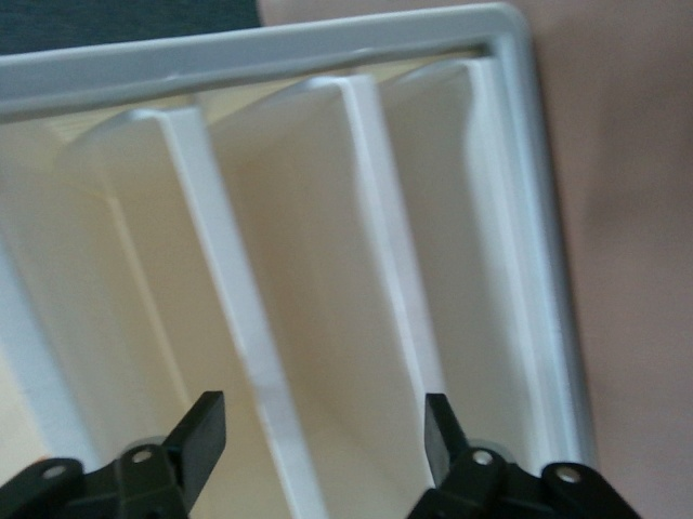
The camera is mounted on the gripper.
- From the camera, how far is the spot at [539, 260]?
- 8.1 in
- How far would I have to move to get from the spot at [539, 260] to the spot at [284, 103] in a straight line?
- 5.5 in
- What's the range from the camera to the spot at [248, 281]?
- 5.9 in
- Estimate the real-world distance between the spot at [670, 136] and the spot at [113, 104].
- 7.4 in
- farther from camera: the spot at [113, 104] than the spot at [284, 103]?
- no
